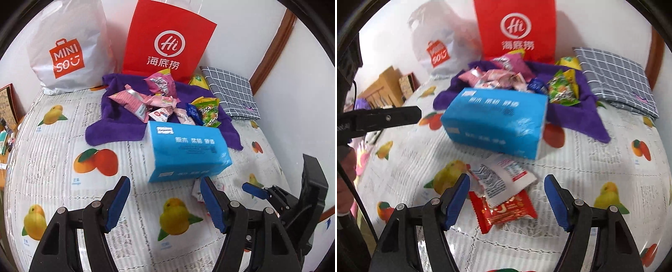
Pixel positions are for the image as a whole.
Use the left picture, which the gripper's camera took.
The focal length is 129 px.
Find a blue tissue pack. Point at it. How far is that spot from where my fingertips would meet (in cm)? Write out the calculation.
Where the fingertips would meet: at (165, 179), depth ≈ 13.1 cm
Blue tissue pack: at (186, 151), depth ≈ 19.4 cm
Forward = object depth - fingertip depth = 19.4 - 13.1 = 6.3 cm
Right of the fingertips ≈ 3.2 cm
Down from the fingertips ≈ -2.6 cm
Distance = √(forward² + right² + down²) = √(6.3² + 3.2² + (-2.6)²) = 7.5 cm
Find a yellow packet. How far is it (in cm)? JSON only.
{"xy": [198, 80], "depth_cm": 41.6}
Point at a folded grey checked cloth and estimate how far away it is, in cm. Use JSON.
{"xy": [230, 92], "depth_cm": 46.2}
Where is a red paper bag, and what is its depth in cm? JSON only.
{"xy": [167, 42], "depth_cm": 26.0}
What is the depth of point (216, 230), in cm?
18.5
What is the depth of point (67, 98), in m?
0.25
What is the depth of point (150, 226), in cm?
16.7
